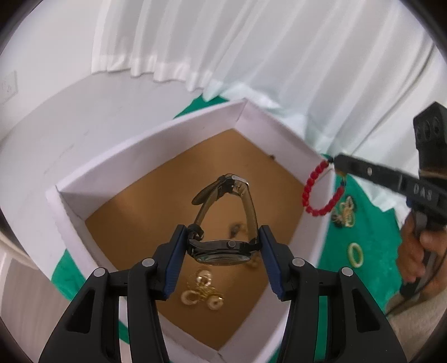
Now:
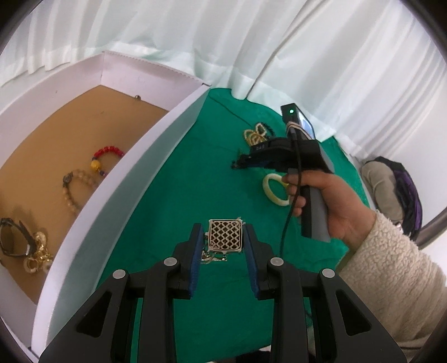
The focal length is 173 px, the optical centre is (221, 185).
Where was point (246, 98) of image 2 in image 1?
hidden
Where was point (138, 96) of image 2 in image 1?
[272, 156]
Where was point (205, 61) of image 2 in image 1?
[319, 130]
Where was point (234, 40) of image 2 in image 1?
[343, 116]
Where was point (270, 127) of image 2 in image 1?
[354, 200]
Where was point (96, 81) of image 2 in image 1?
[231, 124]
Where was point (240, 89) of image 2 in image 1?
hidden
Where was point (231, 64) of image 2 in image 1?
[334, 135]
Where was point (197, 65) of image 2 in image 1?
[310, 131]
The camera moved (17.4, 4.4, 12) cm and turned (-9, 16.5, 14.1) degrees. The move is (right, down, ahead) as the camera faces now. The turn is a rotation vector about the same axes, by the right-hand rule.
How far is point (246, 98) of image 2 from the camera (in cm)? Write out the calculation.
Match in image 1: hidden, so can't triangulate
Depth: about 57.0 cm
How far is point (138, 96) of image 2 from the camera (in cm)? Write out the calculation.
Match in image 1: (272, 156)
Lens distortion: too large to triangulate
Depth: about 33.5 cm
